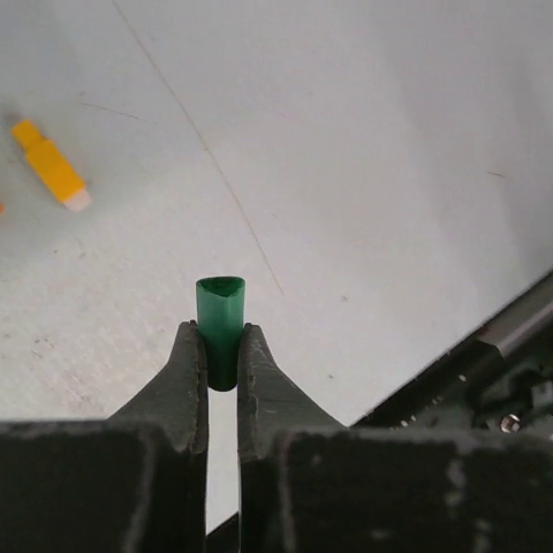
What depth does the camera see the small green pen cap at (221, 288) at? 0.13 meters
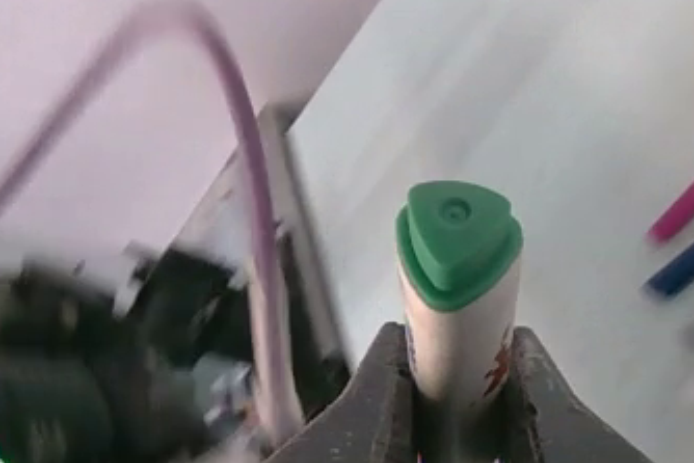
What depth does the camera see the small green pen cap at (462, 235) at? 0.10 meters
